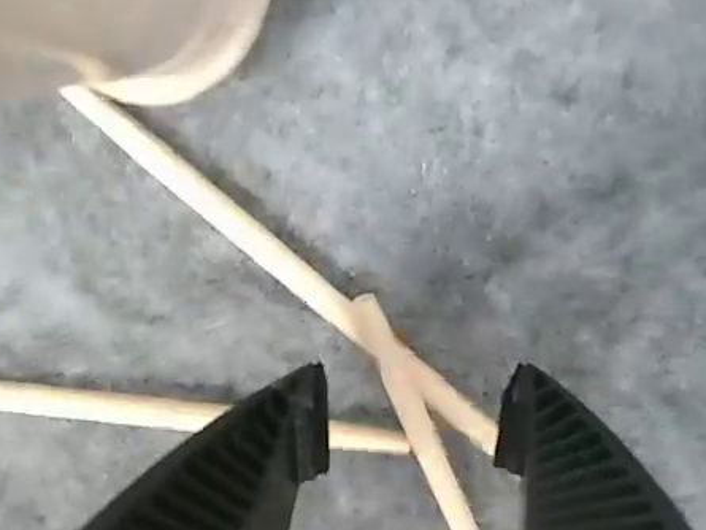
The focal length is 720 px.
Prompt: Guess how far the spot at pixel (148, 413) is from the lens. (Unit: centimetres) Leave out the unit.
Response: 14.5

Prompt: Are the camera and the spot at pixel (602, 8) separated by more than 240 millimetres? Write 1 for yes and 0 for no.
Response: 0

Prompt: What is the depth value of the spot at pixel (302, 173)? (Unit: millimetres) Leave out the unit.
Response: 137

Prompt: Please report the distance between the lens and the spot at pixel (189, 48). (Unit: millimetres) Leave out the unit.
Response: 122

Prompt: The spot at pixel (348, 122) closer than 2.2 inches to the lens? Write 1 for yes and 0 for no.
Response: 0

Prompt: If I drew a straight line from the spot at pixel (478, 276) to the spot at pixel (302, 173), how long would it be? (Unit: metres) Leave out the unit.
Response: 0.042

